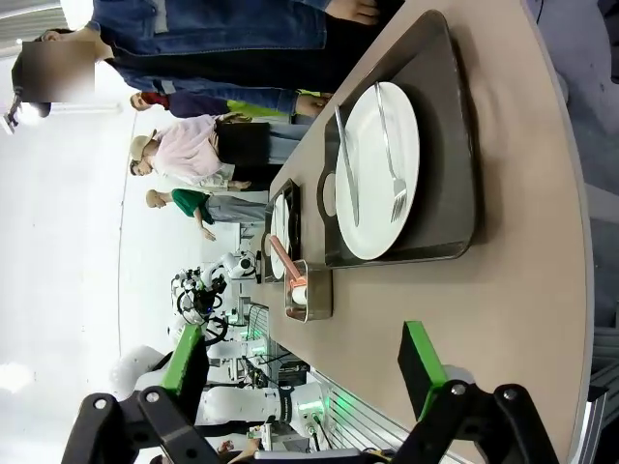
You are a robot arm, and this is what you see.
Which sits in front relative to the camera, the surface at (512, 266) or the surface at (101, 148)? The surface at (512, 266).
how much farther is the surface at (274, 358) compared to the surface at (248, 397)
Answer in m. 1.11m.
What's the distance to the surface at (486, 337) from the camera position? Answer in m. 0.30m.
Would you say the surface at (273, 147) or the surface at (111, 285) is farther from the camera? The surface at (111, 285).
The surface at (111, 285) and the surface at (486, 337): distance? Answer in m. 5.14m.
